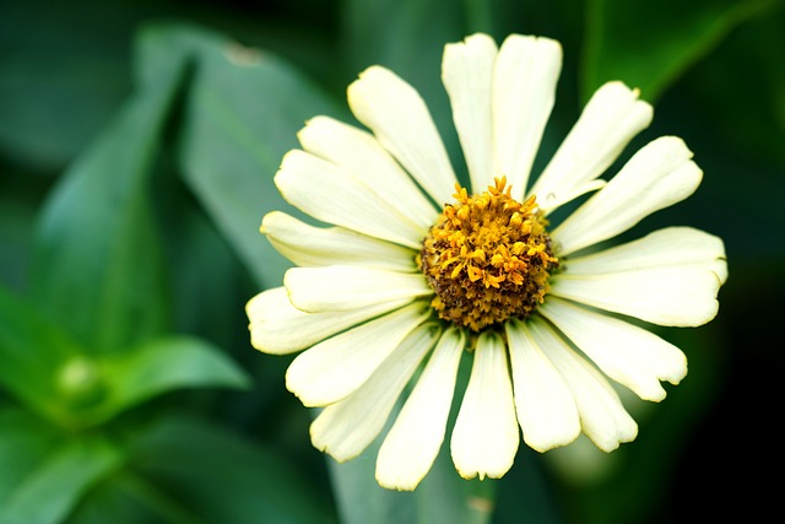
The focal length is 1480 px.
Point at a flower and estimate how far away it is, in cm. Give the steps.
Location: (478, 266)
Opposite edges: (258, 347), (699, 182)
Apparent size = √((699 − 258)² + (347 − 182)²) = 471 px
True size ≈ 6.0 cm
Distance = focal length × true size / apparent size = 1480 × 6.0 / 471 = 18.9 cm
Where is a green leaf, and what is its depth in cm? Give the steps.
Location: (109, 227)
Opposite edges: (82, 342), (161, 48)
Apparent size = √((161 − 82)² + (342 − 48)²) = 304 px
True size ≈ 4.9 cm
Distance = focal length × true size / apparent size = 1480 × 4.9 / 304 = 23.9 cm
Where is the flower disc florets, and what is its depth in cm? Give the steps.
Location: (487, 258)
Opposite edges: (463, 325), (505, 179)
Apparent size = √((505 − 463)² + (325 − 179)²) = 152 px
True size ≈ 2.0 cm
Distance = focal length × true size / apparent size = 1480 × 2.0 / 152 = 19.5 cm
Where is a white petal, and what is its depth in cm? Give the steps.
Location: (647, 293)
Opposite edges: (551, 286), (715, 298)
Apparent size = √((715 − 551)² + (298 − 286)²) = 164 px
True size ≈ 2.0 cm
Distance = focal length × true size / apparent size = 1480 × 2.0 / 164 = 18.0 cm
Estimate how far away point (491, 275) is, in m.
0.191
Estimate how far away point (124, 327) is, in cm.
23.9
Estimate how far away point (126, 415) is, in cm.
23.2
